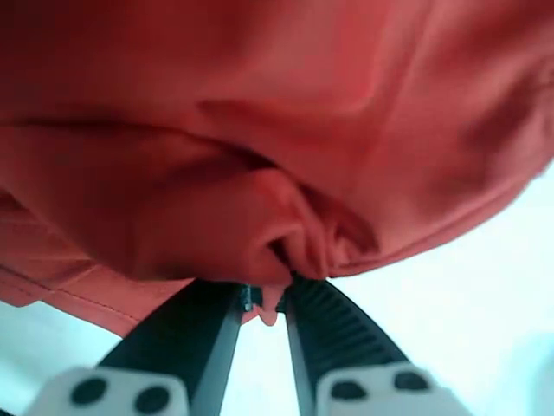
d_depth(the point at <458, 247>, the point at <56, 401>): 57 millimetres
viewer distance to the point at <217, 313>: 102 millimetres
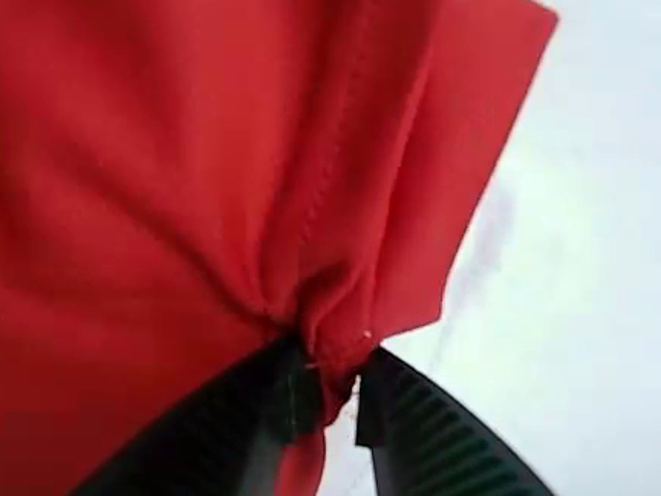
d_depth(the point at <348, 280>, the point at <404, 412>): 24 millimetres
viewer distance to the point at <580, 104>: 199 millimetres
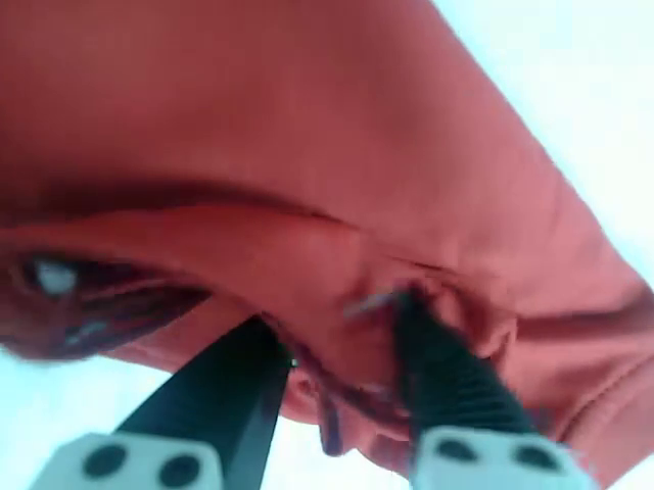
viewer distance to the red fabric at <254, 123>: 120 millimetres
